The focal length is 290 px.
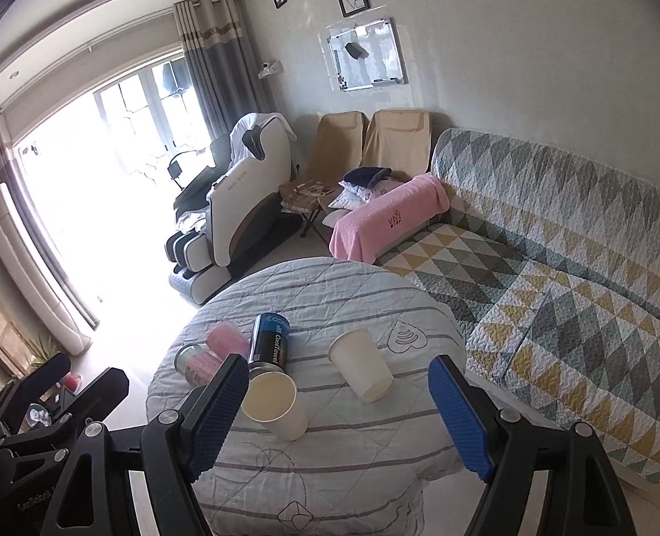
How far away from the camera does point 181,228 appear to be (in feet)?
6.70

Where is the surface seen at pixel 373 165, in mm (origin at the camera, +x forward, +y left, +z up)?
(1760, -278, 666)

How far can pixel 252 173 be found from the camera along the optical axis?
6.227ft

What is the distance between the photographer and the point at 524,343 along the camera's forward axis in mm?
692

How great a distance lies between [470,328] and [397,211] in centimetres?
58.2

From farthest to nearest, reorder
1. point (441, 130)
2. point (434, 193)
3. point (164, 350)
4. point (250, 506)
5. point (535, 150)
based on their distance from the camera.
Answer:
1. point (164, 350)
2. point (441, 130)
3. point (434, 193)
4. point (535, 150)
5. point (250, 506)

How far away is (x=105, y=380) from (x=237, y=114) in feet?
9.49

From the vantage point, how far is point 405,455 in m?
0.29

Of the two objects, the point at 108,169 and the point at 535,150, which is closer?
the point at 535,150

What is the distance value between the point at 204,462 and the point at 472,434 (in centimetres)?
8.9

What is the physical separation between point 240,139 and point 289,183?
58.1 cm

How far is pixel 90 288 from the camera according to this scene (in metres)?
2.23

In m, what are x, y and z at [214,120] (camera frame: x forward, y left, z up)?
(2.290, 1.084, 1.403)

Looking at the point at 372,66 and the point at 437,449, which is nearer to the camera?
the point at 437,449

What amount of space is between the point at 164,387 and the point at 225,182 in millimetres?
1570

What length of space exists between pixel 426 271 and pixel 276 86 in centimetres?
239.5

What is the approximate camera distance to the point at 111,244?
230.3 cm

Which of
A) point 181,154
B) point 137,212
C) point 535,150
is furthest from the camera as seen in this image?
point 137,212

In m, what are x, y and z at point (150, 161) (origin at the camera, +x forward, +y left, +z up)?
(2.305, 1.773, 1.086)

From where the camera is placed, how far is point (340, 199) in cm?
167.1

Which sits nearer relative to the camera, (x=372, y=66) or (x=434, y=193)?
(x=434, y=193)

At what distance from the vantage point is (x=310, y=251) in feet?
6.95

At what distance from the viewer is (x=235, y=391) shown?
0.10 meters
